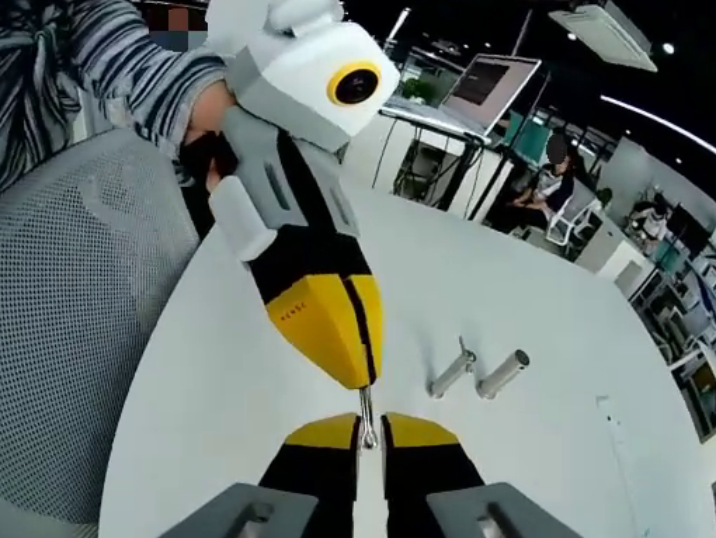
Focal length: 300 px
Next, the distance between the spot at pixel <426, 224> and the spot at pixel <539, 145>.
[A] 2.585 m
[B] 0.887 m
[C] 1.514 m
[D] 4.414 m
C
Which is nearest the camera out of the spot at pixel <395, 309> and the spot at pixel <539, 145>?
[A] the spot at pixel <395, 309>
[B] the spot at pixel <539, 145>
A
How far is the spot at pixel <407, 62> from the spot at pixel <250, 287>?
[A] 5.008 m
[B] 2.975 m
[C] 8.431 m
A
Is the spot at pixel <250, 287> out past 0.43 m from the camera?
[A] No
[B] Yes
A
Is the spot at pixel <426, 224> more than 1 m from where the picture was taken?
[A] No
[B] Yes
A
